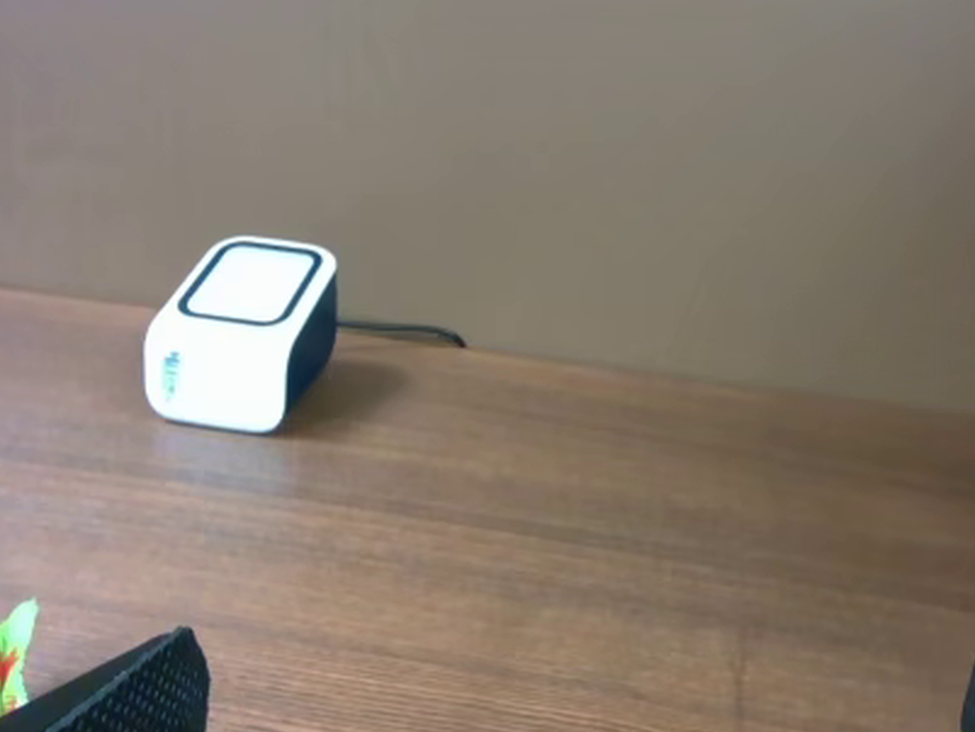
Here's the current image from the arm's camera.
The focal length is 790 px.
Query: What's the depth of the scanner at (246, 336) in this frame, in millimetres? Reply in plain English.
Result: The camera is 471 mm from the scanner at (246, 336).
Query: Can I get the width of the scanner at (246, 336), in millimetres? Reply in plain English.
Result: Maybe 110 mm.
